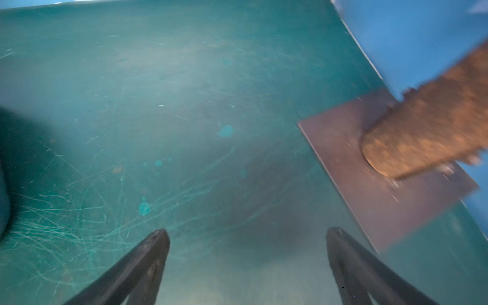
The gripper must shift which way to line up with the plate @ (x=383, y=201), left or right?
right

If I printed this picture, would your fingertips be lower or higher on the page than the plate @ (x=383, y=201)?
lower

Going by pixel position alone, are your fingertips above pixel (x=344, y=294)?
yes

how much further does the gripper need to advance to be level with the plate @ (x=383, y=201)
about 8.4 centimetres

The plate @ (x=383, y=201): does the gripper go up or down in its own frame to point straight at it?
down

